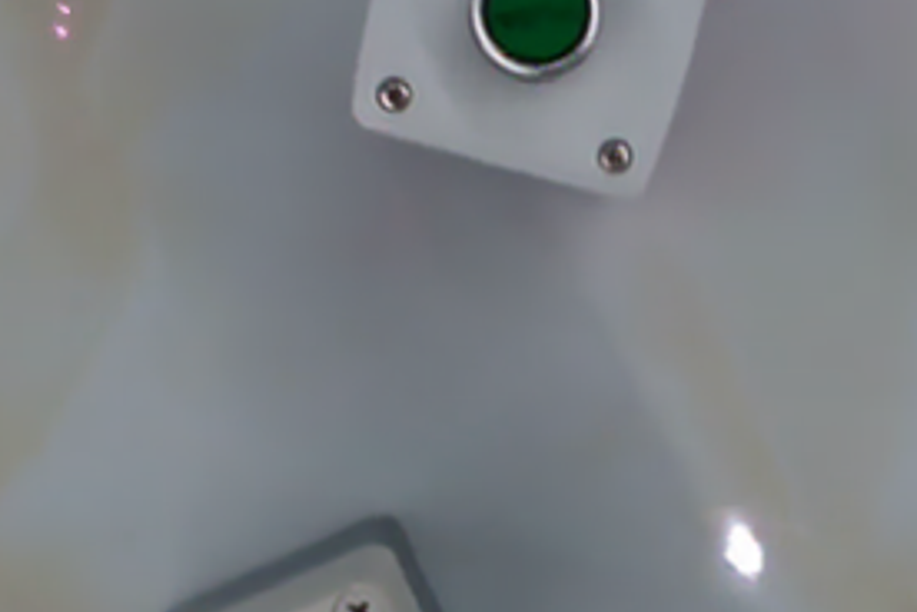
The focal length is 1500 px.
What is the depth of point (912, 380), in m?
0.424
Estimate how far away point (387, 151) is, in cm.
41.8
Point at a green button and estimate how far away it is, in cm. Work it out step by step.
Location: (536, 11)
Edge pixels: (476, 13), (593, 13)
Size in the image = 593 − 476 = 117 px
Real size ≈ 2.6 cm
Depth = focal length × real size / size in the image = 1500 × 2.6 / 117 = 33.3 cm
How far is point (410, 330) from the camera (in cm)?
42.2
